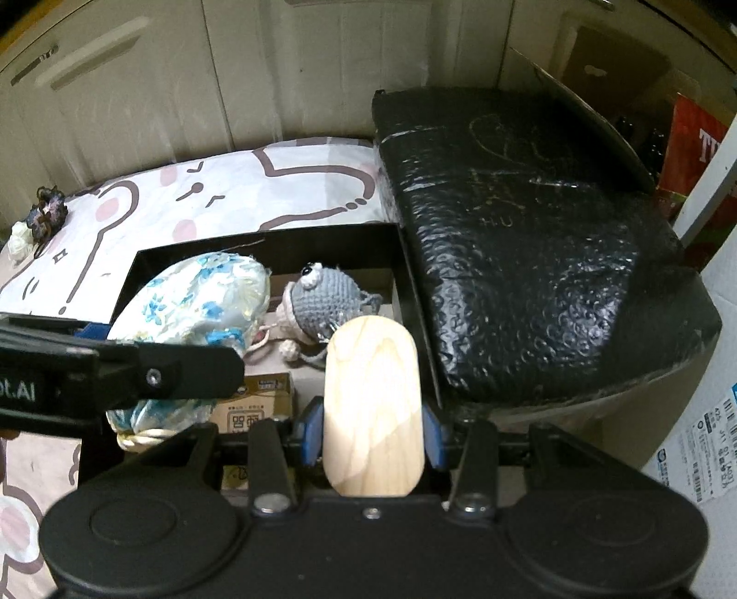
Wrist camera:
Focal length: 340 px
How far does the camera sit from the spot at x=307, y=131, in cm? 39.3 cm
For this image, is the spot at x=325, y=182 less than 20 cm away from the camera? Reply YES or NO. NO
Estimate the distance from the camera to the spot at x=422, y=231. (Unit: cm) 21.6 cm
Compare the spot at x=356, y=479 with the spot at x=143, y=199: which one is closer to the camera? the spot at x=356, y=479
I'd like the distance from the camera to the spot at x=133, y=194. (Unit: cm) 35.6 cm
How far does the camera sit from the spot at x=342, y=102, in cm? 36.3 cm
